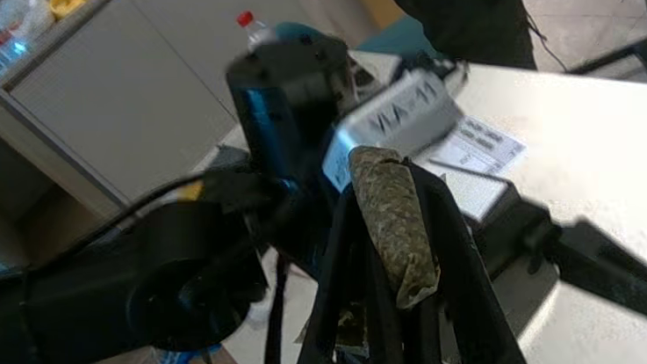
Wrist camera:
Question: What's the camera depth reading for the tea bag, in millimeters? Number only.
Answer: 105

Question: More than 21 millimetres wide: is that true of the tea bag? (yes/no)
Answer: no

